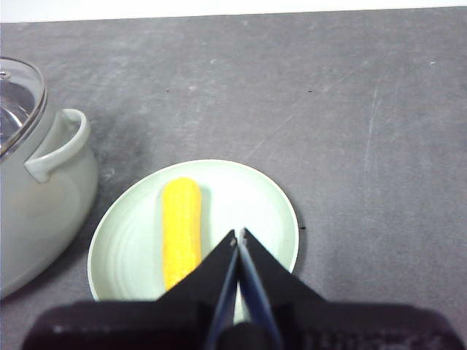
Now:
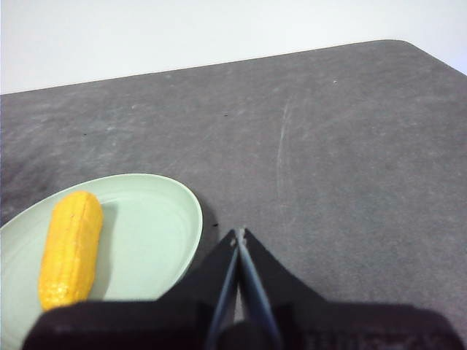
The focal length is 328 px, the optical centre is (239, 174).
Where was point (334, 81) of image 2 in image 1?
[431, 62]
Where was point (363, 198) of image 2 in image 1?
[451, 226]
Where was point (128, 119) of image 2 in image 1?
[209, 78]
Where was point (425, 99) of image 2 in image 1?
out of view
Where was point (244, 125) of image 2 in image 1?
[329, 108]
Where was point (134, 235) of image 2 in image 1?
[230, 225]
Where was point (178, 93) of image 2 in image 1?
[257, 50]
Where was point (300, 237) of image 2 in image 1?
[386, 258]
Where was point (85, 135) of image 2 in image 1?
[167, 92]
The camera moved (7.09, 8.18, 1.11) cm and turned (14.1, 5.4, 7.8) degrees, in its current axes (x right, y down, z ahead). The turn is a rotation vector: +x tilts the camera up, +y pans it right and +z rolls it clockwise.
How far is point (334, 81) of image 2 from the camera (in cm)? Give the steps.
Match in image 1: (431, 62)
Lens distortion: small
Corrected for the turn = (431, 62) rotated by (-14.1, -5.4, -7.8) degrees = (372, 129)
Disparity in y = 129 − 81 = 48 px
Pixels from centre = 129 − 174 = -45 px
Depth = (focal length × move down − pixels from centre × move ahead) ÷ disparity = (328 × 8.18 − (-45) × 1.11) ÷ 48 = (2683.04 − (-49.95)) ÷ 48 = 2732.99 ÷ 48 = 56.9 cm
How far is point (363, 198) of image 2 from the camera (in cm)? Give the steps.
Match in image 1: (451, 226)
Lens distortion: small
Corrected for the turn = (451, 226) rotated by (-14.1, -5.4, -7.8) degrees = (431, 280)
Disparity in y = 280 − 198 = 82 px
Pixels from centre = 280 − 174 = 106 px
Depth = (focal length × move down − pixels from centre × move ahead) ÷ disparity = (328 × 8.18 − 106 × 1.11) ÷ 82 = (2683.04 − 117.66) ÷ 82 = 2565.38 ÷ 82 = 31.3 cm
